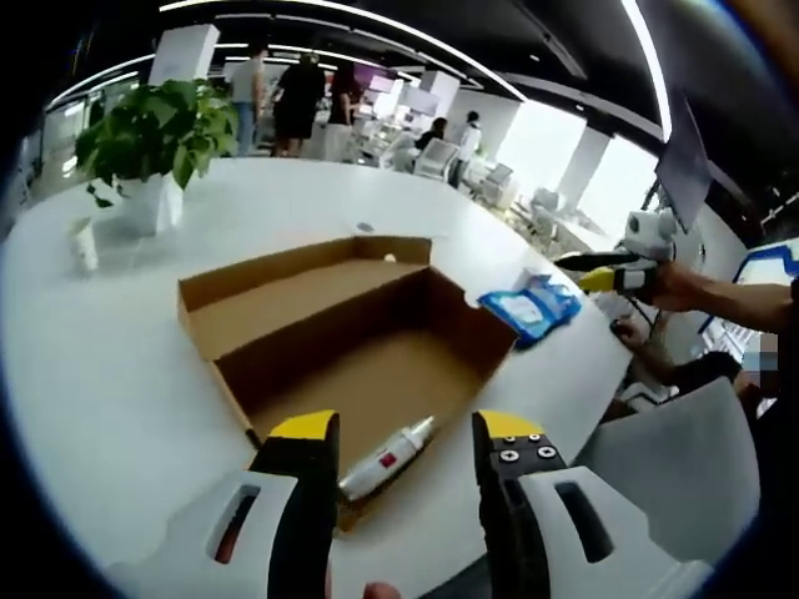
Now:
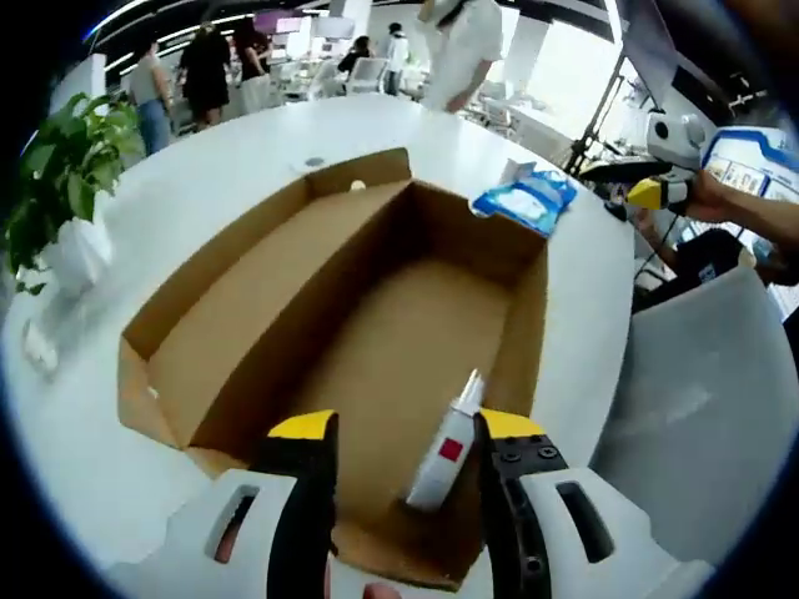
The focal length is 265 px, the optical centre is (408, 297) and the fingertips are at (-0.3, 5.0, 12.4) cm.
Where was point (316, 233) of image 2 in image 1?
[345, 281]
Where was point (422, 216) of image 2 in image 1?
[429, 295]
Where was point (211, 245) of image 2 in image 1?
[265, 259]
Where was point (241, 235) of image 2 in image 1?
[289, 261]
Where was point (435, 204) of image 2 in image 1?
[442, 289]
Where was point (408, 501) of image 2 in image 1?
[341, 485]
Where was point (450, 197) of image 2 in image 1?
[451, 286]
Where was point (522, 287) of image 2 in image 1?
[489, 376]
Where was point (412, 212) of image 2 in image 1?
[422, 290]
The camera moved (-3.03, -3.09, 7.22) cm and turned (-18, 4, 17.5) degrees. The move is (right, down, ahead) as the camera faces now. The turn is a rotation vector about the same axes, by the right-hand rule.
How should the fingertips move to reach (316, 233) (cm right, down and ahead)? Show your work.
Same point in image 1: (345, 281)
Lens distortion: too large to triangulate
Depth by eye ≈ 21.3 cm
Right of the camera ≈ -7.9 cm
Down from the camera ≈ -5.5 cm
From the fingertips = (right, down, depth) - fingertips = (-7.9, -5.5, 21.3) - (-0.3, 5.0, 12.4) = (-7.6, -10.5, 8.9) cm
Between the fingers? no
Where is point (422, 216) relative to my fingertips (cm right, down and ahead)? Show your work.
Same point in image 1: (429, 295)
Lens distortion: small
Without the rotation = (429, 295) rotated by (18, -4, -17.5) degrees = (396, 206)
Shift in x = 396 - 422 = -26 px
Pixels from centre = 396 - 408 = -12 px
Depth = (focal length · move right - pixels from centre · move ahead) / shift = (265 · (-3.03) - (-12) · 7.22) / (-26) = (-802.95 - (-86.64)) / (-26) = -716.31 / (-26) = 27.6 cm
Right of the camera ≈ 1.5 cm
Down from the camera ≈ -8.7 cm
From the fingertips = (right, down, depth) - fingertips = (1.5, -8.7, 27.6) - (-0.3, 5.0, 12.4) = (1.8, -13.7, 15.2) cm
Between the fingers? no
